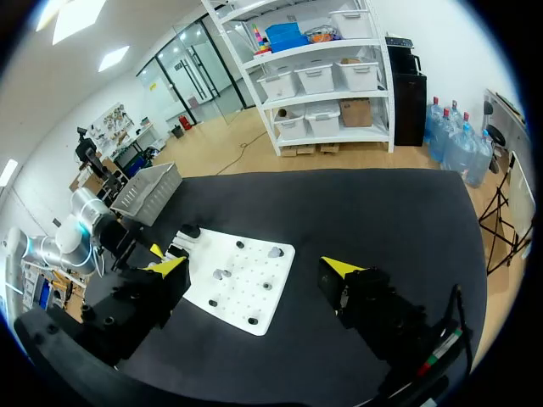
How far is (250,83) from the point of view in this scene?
1284 mm

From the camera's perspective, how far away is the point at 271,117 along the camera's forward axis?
5.373 ft

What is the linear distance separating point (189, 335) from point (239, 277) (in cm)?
15.5

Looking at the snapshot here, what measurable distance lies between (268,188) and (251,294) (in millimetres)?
239

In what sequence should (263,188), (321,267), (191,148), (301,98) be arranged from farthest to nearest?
(191,148), (301,98), (263,188), (321,267)

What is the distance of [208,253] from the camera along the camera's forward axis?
342 millimetres

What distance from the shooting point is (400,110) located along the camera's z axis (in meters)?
1.014

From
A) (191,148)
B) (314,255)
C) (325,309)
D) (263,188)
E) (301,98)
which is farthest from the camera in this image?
(191,148)

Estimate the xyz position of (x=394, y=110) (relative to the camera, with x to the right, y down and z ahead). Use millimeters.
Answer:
(1104, -719, 1037)

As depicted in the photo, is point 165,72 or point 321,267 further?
point 165,72

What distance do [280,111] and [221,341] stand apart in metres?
1.549

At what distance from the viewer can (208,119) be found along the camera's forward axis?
3857 millimetres

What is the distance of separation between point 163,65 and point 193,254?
4520mm

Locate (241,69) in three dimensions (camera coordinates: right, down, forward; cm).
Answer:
(-15.7, -105.0, 118.2)

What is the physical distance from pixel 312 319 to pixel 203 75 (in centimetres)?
333.2

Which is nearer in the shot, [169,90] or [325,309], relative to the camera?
[325,309]

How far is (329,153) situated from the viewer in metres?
1.572

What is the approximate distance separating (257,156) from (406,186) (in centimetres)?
179.5

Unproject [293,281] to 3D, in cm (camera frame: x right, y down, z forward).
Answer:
(5.1, 12.9, 25.1)

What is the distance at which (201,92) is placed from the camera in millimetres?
3335

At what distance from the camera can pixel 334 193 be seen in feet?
1.084

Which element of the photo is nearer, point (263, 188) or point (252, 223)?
point (252, 223)

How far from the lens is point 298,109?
1.461m
